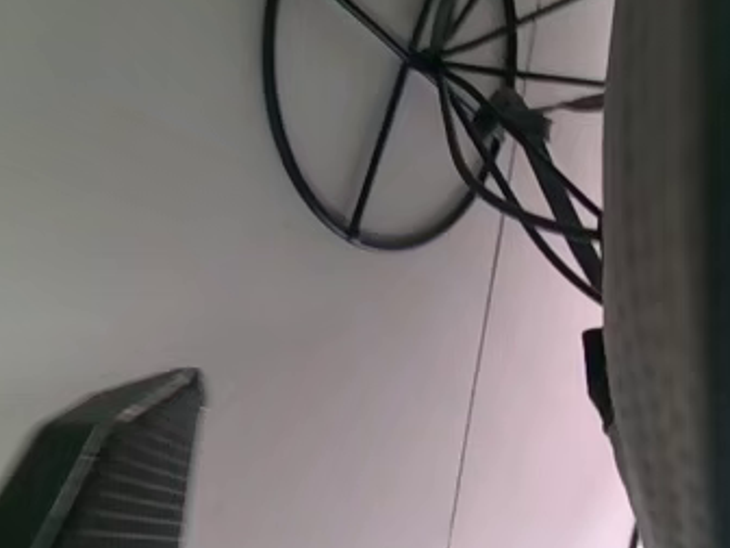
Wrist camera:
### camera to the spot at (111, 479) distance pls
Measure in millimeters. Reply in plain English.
The spot at (111, 479) sits 72mm from the camera.

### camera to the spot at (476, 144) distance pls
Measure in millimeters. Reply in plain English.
The spot at (476, 144) sits 282mm from the camera.

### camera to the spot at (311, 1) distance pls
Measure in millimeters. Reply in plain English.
The spot at (311, 1) sits 233mm from the camera.

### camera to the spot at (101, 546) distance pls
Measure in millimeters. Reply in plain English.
The spot at (101, 546) sits 69mm from the camera.

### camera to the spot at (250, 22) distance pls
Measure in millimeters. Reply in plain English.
The spot at (250, 22) sits 221mm from the camera.

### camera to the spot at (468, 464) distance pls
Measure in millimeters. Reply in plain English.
The spot at (468, 464) sits 335mm from the camera.

